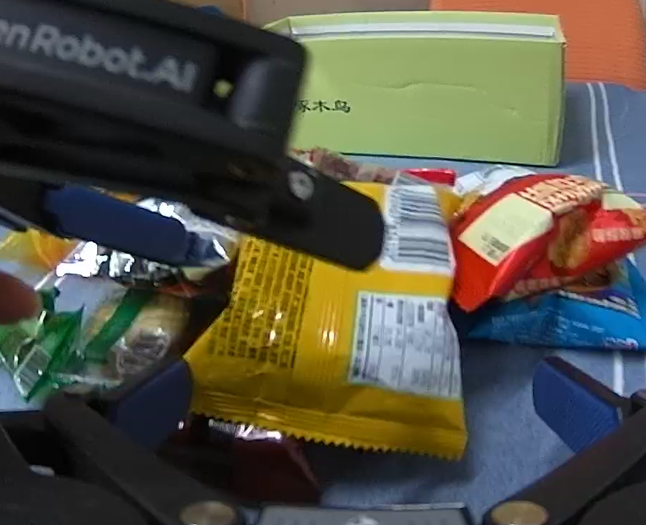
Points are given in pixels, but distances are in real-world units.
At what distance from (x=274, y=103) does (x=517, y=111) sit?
305mm

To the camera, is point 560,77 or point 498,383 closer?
point 498,383

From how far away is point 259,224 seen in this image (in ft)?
0.351

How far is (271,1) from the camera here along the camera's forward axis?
0.966 meters

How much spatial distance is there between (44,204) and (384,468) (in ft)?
0.463

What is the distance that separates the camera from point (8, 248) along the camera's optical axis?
302 millimetres

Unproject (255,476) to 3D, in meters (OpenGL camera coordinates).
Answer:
(-0.022, -0.069, -0.161)

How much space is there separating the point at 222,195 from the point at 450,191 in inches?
5.92

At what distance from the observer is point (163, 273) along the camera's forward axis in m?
0.222

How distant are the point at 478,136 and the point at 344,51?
0.114 metres

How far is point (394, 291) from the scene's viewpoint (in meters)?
0.172

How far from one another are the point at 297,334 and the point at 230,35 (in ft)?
0.337

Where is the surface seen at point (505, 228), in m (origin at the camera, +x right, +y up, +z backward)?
(0.068, 0.013, -0.192)

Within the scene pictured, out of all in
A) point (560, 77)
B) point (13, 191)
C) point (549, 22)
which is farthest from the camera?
point (549, 22)

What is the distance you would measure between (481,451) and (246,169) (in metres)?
0.137

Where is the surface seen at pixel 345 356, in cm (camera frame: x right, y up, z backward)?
(0.7, -2.7, -15.5)

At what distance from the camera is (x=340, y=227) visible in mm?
120

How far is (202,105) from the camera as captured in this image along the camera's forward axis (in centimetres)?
7.3

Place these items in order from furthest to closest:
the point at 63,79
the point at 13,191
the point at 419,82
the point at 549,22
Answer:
the point at 549,22 → the point at 419,82 → the point at 13,191 → the point at 63,79

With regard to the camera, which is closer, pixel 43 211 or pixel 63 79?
pixel 63 79

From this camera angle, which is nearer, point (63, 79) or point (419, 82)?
point (63, 79)

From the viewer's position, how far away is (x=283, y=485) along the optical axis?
0.526 feet

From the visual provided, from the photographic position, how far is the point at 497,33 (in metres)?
0.449
